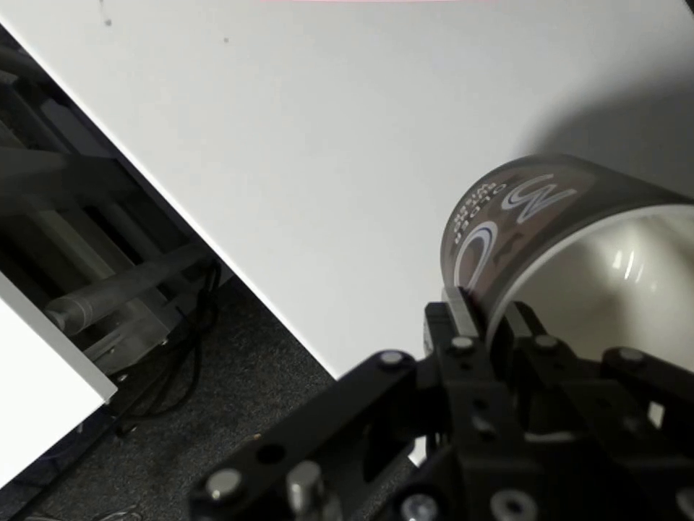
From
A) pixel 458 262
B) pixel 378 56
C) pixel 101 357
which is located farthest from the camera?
pixel 101 357

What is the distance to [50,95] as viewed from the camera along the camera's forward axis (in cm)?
103.4

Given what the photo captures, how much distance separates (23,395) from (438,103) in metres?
0.408

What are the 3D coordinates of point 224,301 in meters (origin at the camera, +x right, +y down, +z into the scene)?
(-0.287, 0.097, 1.189)

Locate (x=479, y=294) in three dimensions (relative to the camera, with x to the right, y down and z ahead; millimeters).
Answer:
(42, 11, 155)

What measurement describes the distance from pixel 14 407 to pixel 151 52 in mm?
338

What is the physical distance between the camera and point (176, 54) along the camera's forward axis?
250mm

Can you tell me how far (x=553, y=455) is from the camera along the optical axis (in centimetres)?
8.8

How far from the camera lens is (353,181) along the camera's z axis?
26.3 cm

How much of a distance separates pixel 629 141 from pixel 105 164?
97.3cm

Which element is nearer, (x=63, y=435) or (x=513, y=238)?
(x=513, y=238)

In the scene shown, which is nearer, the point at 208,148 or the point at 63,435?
the point at 208,148

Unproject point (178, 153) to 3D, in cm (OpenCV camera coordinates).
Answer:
(-8.5, -5.4, 25.8)

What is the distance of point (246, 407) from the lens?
1238 millimetres

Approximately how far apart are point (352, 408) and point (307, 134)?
0.604ft

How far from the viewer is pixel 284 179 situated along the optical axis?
0.859 feet

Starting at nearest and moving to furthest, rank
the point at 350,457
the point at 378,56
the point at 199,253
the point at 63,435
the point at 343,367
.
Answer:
the point at 350,457 → the point at 378,56 → the point at 343,367 → the point at 63,435 → the point at 199,253

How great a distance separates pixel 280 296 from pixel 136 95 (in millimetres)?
124

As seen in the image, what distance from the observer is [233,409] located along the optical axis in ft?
4.062

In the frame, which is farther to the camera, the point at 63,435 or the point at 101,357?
the point at 101,357

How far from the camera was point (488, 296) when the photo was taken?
0.149 meters

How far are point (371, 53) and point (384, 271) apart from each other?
114 mm

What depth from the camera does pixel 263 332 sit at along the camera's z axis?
3.955ft
